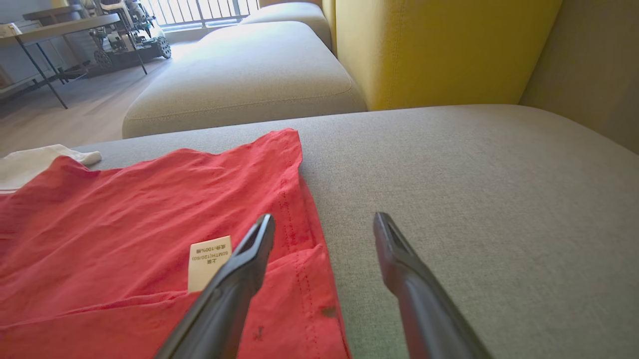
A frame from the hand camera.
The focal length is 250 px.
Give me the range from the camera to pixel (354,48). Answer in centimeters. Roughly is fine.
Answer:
Looks like 77 cm.
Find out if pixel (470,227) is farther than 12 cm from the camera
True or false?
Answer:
True
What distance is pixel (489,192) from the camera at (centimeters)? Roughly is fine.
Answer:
Maybe 21 cm.
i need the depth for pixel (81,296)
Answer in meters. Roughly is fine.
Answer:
Maybe 0.15 m.
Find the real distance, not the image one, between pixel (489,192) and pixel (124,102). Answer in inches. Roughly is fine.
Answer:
They're about 84 in apart.
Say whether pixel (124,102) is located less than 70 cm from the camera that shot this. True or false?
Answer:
False
